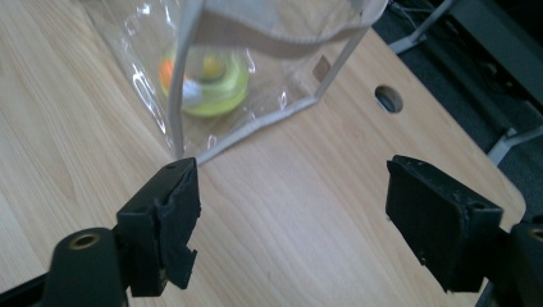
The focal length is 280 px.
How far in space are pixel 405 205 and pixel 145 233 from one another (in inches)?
2.94

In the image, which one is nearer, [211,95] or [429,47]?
[211,95]

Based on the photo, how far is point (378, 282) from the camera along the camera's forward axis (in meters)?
0.292

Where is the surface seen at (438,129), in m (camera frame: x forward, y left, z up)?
(0.414, -0.250, 0.035)

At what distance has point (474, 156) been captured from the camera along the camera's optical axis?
0.414 m

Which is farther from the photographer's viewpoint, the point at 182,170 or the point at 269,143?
the point at 269,143

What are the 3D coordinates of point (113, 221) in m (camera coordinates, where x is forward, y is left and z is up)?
(0.240, 0.137, -0.060)

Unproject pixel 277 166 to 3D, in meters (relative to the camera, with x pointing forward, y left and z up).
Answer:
(0.309, -0.007, -0.015)

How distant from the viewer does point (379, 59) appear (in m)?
0.436

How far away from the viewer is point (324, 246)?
11.41 inches

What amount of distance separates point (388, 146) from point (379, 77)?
0.383ft

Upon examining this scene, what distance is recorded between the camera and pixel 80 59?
0.288m

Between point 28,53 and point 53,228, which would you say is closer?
point 53,228

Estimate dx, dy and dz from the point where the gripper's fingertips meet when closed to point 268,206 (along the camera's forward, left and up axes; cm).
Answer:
(17.6, 1.2, -4.9)

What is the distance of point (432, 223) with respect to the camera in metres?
0.075

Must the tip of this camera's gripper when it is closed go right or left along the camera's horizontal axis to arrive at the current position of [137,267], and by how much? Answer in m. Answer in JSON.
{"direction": "left", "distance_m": 0.041}

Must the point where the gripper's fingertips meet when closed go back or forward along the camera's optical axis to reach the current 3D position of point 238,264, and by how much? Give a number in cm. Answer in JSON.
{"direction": "forward", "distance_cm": 14.6}

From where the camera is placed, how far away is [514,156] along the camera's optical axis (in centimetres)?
149.2

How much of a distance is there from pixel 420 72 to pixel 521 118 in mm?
716

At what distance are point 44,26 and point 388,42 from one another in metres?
1.623

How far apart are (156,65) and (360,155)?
26.4 cm

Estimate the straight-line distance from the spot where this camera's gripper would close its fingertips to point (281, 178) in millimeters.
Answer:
194

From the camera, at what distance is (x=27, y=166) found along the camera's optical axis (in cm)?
23.6

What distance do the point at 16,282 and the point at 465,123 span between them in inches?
70.64

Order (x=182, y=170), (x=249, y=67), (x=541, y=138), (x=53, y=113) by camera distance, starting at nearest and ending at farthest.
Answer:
(x=182, y=170) < (x=53, y=113) < (x=249, y=67) < (x=541, y=138)

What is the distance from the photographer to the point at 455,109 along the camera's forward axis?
150.5cm

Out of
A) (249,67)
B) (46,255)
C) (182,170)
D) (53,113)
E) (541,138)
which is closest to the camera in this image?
(182,170)
